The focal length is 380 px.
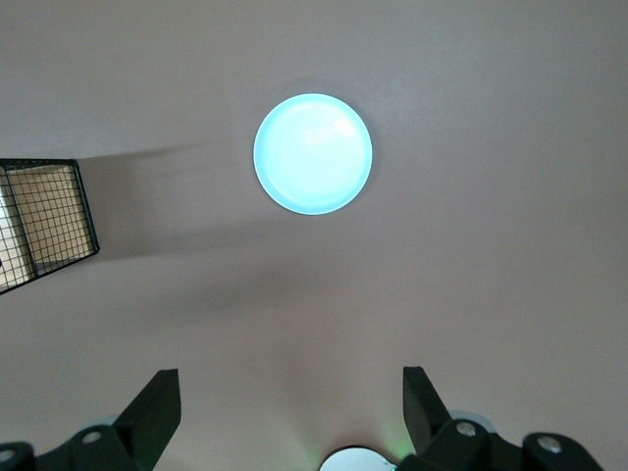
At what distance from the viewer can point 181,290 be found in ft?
2.17

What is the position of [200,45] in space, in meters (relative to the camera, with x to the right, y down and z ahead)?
(-0.178, -0.295, 0.580)

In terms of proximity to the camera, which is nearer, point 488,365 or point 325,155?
point 325,155

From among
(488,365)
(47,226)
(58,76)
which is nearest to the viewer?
(47,226)

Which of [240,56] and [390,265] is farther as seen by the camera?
[390,265]

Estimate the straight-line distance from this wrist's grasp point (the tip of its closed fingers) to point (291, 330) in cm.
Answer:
52.3

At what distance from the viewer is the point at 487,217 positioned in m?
0.63

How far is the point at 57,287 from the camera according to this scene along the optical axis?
0.67 metres

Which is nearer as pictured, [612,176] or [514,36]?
[514,36]

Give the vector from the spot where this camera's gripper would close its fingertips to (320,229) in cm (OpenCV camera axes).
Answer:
(1.7, -7.3, 47.3)

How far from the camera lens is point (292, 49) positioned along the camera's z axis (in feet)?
1.90

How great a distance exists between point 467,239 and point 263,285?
355 millimetres

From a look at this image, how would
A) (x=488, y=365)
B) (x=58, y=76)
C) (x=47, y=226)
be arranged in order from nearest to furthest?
(x=47, y=226) → (x=58, y=76) → (x=488, y=365)

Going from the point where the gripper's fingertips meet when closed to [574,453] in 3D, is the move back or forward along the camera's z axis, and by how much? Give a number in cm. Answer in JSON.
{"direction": "back", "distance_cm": 7.2}

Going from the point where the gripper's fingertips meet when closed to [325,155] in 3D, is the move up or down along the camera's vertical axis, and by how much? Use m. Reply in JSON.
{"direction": "up", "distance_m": 0.190}

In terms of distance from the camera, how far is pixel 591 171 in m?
0.61

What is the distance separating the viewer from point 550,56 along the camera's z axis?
575mm

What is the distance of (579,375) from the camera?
685 millimetres

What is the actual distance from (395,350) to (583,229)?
0.38 m

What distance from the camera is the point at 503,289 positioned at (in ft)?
2.15

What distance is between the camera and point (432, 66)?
58.1cm

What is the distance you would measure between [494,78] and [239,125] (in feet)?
1.32

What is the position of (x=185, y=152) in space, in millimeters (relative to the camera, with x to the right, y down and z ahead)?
(-211, -137, 613)

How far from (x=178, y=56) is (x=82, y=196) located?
10.86 inches

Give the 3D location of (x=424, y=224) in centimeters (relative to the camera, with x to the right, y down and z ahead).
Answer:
(18.0, -2.1, 63.2)

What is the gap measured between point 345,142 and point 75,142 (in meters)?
0.44

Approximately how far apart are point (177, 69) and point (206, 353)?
1.589 ft
